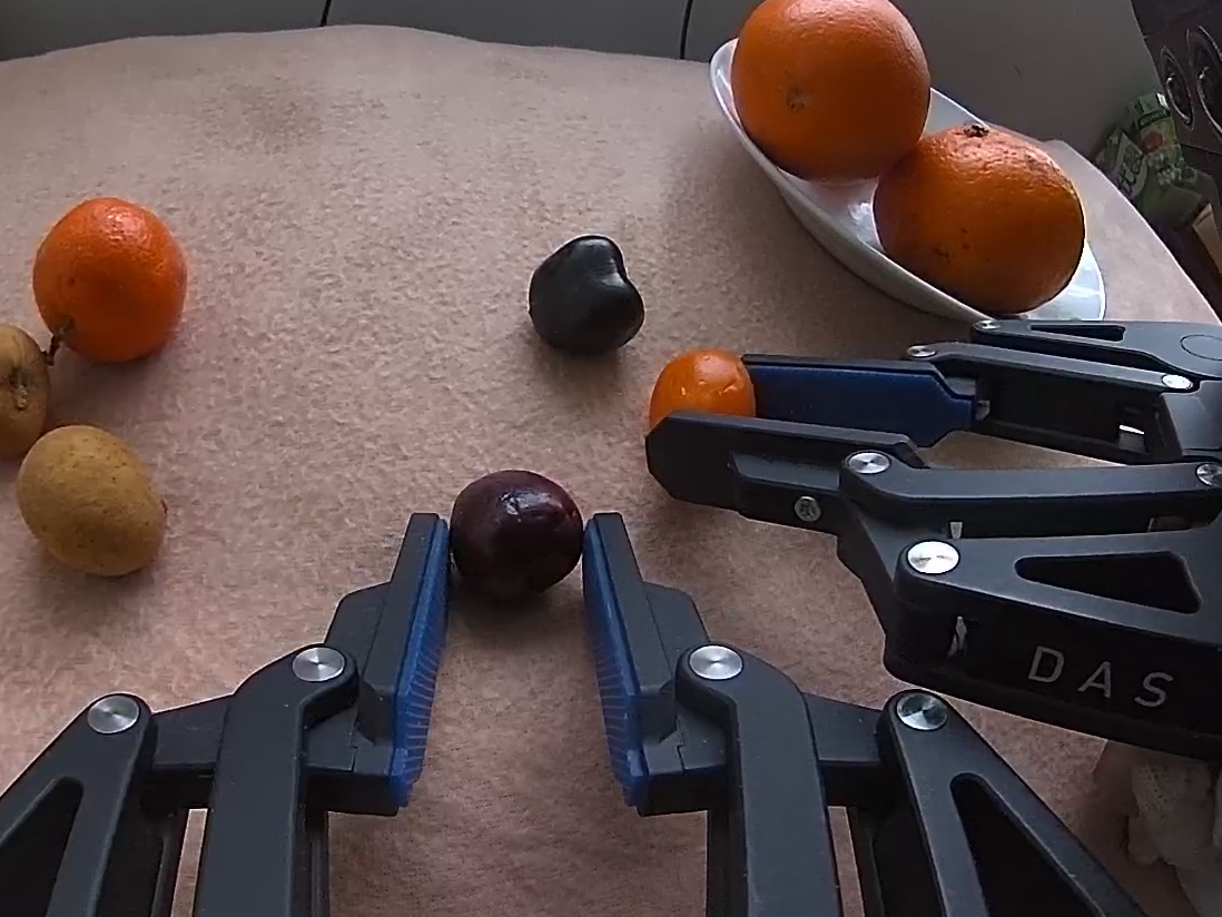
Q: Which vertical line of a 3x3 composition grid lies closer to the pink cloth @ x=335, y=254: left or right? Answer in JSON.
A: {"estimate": "left"}
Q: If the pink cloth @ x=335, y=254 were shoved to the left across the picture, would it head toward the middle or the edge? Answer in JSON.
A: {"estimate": "the edge"}
